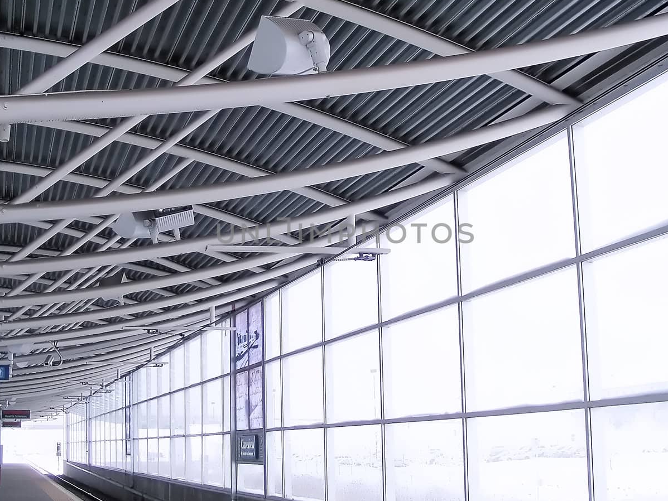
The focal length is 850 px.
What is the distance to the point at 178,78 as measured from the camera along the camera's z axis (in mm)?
11799

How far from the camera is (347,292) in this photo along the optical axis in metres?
20.0

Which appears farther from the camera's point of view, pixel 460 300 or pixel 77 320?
pixel 77 320

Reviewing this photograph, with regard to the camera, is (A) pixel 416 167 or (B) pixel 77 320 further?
(B) pixel 77 320

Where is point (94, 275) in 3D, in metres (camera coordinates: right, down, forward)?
(-6.60, 0.70, 23.47)

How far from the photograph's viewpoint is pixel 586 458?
11197mm

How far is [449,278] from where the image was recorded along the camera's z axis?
1520 cm

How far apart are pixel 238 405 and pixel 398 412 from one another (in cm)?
1219

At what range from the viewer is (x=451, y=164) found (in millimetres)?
14588

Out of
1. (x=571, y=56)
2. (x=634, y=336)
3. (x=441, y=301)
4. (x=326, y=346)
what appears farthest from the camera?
(x=326, y=346)

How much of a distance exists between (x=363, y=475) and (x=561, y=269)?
28.0ft

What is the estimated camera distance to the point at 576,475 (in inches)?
467

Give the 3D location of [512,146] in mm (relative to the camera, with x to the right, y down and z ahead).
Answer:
(2774, -1617, 13108)

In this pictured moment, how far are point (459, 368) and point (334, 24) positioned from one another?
6.51 meters

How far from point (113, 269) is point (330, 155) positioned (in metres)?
11.1

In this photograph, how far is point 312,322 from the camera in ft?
72.9

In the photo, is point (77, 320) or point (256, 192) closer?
point (256, 192)

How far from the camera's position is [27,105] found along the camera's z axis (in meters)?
6.85

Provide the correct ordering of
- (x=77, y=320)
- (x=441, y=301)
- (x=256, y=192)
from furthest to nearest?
(x=77, y=320) → (x=441, y=301) → (x=256, y=192)

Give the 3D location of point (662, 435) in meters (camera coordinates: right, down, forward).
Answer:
(3.93, 2.22, 10.18)

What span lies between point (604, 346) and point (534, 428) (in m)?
2.16

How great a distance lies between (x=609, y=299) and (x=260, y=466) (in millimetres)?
16917

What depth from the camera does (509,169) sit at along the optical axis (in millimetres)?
13630
